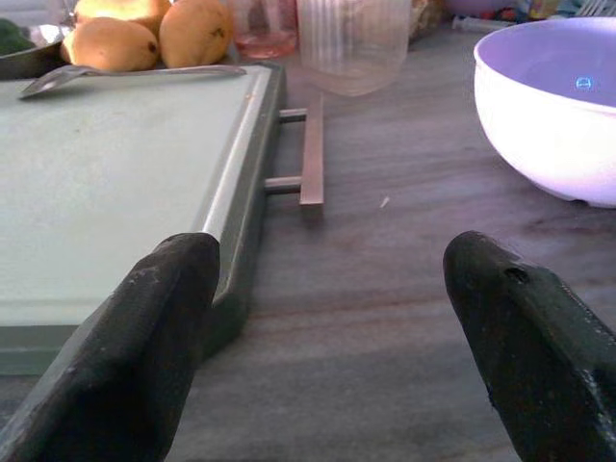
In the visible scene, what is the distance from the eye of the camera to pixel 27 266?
0.514ft

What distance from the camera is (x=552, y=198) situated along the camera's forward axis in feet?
0.65

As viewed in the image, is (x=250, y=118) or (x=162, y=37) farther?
(x=162, y=37)

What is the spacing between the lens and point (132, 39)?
348 millimetres

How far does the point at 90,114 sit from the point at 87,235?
0.496 feet

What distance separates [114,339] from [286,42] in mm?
423

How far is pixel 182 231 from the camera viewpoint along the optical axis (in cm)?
16.8

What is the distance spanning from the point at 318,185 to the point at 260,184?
0.03 meters

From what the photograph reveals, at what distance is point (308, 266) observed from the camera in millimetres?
174

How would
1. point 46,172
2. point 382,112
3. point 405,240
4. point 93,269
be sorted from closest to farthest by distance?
point 93,269, point 405,240, point 46,172, point 382,112

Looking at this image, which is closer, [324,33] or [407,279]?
[407,279]

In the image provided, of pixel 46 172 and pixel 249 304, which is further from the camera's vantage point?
pixel 46 172

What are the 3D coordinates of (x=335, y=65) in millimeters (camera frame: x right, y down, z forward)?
(20, -130, 307)

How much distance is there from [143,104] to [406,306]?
24.2 centimetres

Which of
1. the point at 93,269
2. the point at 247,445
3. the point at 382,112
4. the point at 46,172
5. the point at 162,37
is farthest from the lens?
the point at 162,37

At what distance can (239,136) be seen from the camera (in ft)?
0.76

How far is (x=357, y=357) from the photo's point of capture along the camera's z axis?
13.8cm

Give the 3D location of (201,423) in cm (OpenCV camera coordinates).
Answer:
(-3.5, 6.2, 12.4)

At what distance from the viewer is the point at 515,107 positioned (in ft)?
0.56

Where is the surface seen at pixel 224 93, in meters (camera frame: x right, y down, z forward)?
(-0.065, -0.102, 0.291)

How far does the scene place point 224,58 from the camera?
0.41 metres

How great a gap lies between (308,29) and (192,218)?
8.32 inches

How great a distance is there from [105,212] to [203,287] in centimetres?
11.9
